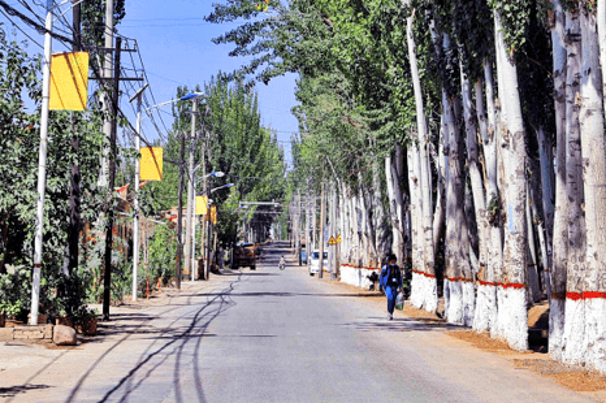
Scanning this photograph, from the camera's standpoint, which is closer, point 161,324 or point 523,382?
point 523,382

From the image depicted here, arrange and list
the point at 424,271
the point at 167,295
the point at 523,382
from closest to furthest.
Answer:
the point at 523,382, the point at 424,271, the point at 167,295

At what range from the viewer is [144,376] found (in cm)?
1915

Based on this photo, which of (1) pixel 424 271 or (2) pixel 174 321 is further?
(1) pixel 424 271

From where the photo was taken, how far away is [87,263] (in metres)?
28.6

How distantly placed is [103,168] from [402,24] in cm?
981

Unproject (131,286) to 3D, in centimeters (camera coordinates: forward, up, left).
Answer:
(5104, -359, 722)

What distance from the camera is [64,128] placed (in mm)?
27942

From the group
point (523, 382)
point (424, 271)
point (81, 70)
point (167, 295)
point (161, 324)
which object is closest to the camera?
point (523, 382)

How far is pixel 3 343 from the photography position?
83.5 feet

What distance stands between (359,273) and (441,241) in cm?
2471

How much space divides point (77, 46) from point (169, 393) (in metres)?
13.2

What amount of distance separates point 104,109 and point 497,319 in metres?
11.6

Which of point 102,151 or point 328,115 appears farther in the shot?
point 328,115

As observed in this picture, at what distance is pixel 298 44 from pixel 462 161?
10.2 metres

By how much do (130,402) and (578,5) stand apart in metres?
9.81

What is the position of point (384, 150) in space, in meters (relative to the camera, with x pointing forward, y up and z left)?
(51.36, 2.19, -3.46)

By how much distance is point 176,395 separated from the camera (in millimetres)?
16338

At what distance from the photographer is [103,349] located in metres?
25.2

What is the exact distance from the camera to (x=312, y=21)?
149 feet

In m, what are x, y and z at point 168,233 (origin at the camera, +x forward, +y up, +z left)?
(70.21, -1.85, 7.82)

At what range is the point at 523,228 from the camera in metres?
27.3

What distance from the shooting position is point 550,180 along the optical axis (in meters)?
41.0
